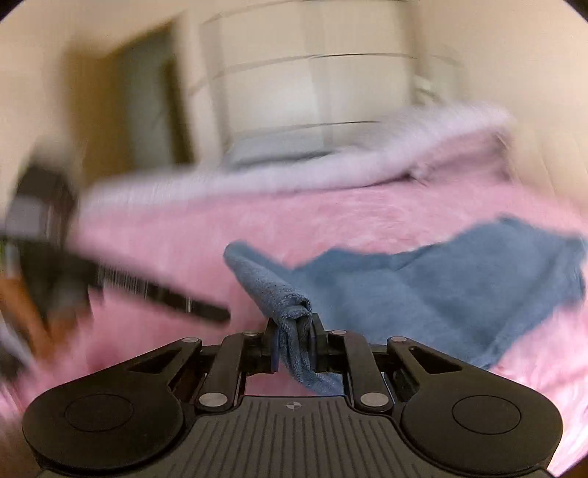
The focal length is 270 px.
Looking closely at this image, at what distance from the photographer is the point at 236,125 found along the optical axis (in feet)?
7.00

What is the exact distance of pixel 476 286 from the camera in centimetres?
21.2

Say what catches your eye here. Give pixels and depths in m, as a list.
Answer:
- blue cloth (441, 291): 0.218 m
- pink fuzzy bedspread (331, 221): 0.569 m
- wardrobe (312, 92): 1.959 m

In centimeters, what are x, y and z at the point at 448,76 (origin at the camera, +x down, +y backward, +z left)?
(-117.6, -131.6, -103.5)

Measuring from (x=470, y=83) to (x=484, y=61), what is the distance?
0.711 feet

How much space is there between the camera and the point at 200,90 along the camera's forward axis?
1.92 meters

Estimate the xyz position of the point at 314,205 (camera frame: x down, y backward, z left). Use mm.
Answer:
(-120, -681, -53)

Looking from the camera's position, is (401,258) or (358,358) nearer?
(358,358)

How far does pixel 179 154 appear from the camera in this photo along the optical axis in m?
2.45

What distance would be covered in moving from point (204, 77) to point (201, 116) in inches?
14.06

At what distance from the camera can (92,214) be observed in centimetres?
109.7

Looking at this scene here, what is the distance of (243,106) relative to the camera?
6.722ft

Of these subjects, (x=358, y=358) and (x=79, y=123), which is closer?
(x=358, y=358)

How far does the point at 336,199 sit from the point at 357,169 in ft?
0.63

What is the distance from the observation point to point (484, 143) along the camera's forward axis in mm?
759

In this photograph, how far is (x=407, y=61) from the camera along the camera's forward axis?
1.74m

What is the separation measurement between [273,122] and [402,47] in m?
1.32

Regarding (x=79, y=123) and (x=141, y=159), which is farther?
(x=141, y=159)
